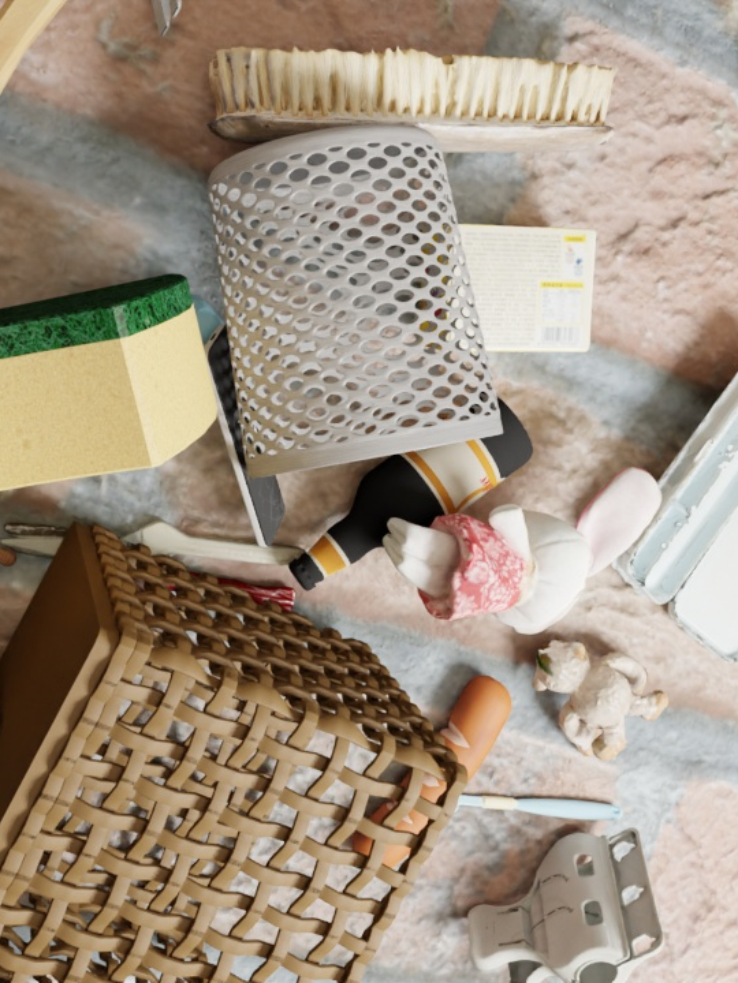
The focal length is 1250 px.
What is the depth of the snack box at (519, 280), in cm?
84.6
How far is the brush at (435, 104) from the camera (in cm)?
79.3
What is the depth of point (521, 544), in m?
0.80
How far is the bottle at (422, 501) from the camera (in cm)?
85.0
